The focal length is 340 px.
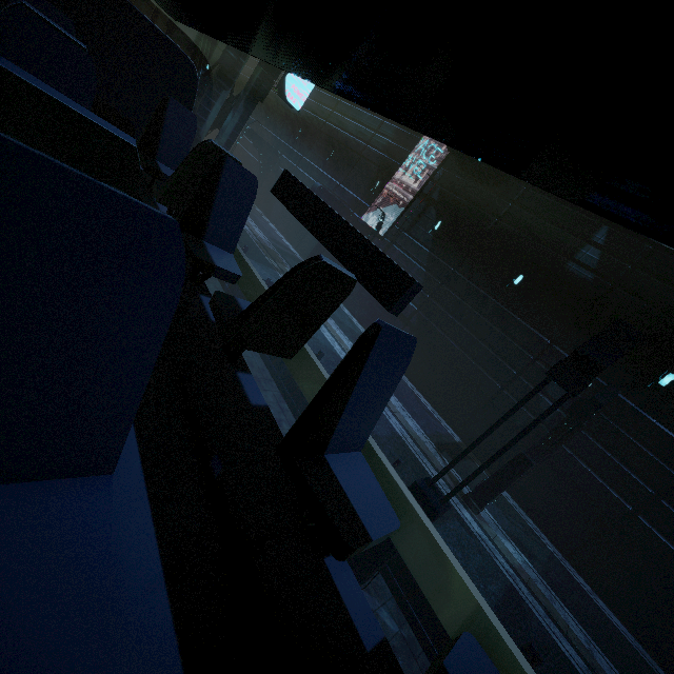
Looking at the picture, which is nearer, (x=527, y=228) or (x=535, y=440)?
(x=535, y=440)

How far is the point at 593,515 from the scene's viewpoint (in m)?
12.7

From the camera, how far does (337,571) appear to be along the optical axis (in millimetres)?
1529

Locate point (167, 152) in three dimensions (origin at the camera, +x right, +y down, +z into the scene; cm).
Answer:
(-199, -217, 396)

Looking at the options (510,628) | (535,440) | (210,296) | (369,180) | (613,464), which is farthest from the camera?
(369,180)

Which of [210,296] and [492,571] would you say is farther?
[492,571]

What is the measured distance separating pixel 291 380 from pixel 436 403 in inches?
424

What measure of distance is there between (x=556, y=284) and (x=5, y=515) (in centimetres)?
1804

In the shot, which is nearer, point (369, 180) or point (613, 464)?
point (613, 464)

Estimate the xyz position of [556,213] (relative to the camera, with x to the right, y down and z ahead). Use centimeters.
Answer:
(1011, -570, 1552)

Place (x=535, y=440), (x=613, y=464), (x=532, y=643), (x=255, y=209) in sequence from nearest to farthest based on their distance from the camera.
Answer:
(x=532, y=643), (x=613, y=464), (x=535, y=440), (x=255, y=209)

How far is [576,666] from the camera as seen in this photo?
8031mm

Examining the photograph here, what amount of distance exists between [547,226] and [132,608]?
1886cm

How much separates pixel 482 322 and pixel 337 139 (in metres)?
18.8

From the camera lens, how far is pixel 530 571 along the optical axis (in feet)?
33.6

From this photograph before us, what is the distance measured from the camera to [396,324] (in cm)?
1967

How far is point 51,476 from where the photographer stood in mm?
797

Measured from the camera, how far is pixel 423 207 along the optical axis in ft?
66.3

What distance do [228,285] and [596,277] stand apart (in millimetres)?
14819

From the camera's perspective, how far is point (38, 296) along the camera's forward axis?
2.05 feet

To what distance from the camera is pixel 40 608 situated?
632 mm

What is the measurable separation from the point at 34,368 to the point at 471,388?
57.2 feet

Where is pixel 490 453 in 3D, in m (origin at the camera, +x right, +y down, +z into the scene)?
(6.96, 5.28, 15.30)
